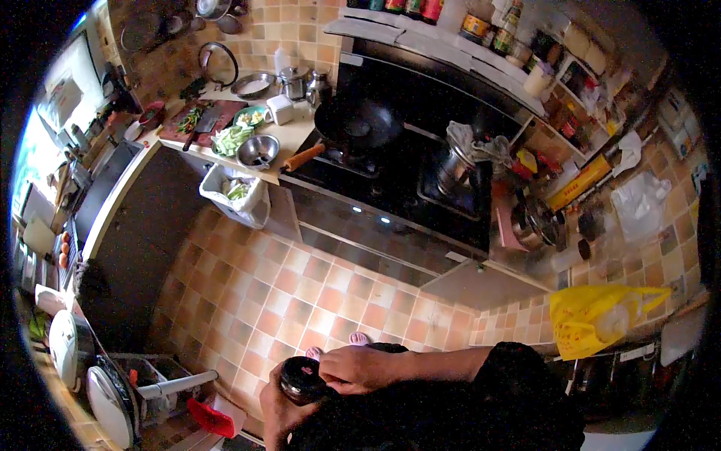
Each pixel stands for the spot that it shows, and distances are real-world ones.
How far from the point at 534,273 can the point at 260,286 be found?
1.493 m

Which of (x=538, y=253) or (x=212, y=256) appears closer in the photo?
(x=538, y=253)

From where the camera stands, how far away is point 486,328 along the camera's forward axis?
1.223 meters

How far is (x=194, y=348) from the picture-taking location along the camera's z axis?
1.032 m

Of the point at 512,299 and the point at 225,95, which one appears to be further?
the point at 512,299

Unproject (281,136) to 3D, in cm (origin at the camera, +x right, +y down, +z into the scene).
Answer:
(-32.0, -36.8, 81.1)

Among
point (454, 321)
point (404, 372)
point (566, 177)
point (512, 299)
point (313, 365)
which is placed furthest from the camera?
point (454, 321)

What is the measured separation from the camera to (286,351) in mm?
1212

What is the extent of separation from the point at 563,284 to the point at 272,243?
1.615 metres

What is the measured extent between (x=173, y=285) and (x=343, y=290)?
3.735 feet

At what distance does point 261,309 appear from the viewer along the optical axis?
4.168ft

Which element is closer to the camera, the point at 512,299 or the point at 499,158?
the point at 499,158

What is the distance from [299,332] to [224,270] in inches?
23.79

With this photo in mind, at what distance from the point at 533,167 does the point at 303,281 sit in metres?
1.410

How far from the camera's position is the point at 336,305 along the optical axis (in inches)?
54.43

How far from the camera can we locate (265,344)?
1195mm

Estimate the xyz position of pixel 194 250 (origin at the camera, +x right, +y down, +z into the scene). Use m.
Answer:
(-1.054, 0.118, 1.166)

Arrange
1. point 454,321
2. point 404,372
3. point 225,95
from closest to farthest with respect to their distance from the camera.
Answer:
1. point 404,372
2. point 225,95
3. point 454,321

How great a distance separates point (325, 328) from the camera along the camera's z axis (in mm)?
1304

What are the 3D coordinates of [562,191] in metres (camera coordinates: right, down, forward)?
(0.936, -0.188, 0.770)

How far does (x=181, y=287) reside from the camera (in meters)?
1.108

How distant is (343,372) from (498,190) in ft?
2.902

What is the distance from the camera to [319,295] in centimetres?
138.2
